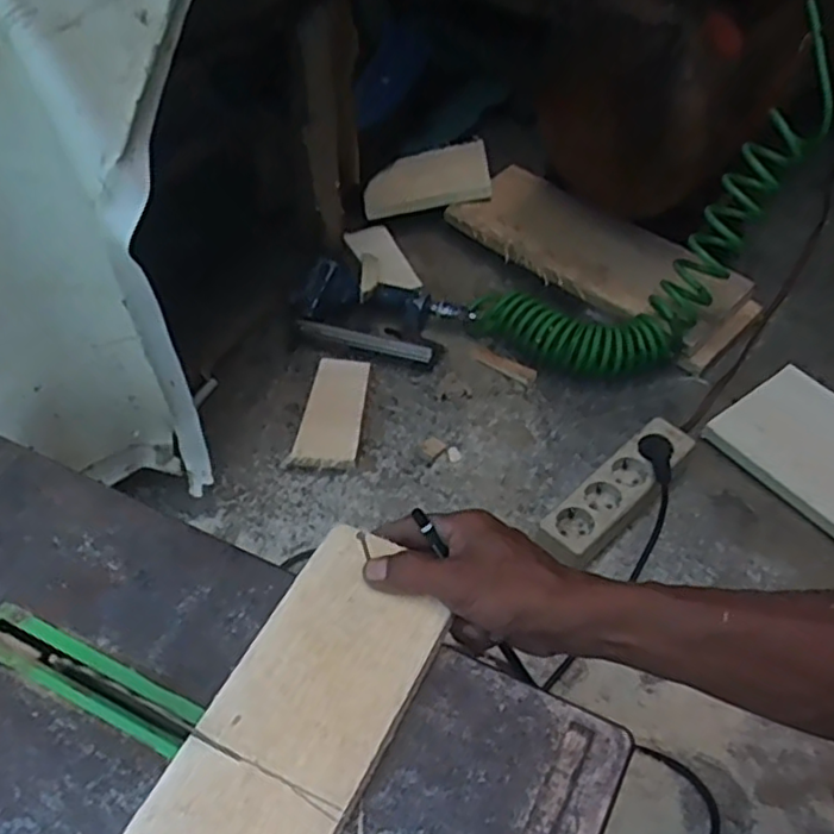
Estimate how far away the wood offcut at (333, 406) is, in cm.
86.2
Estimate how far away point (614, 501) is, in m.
0.757
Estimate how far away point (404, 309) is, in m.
0.909
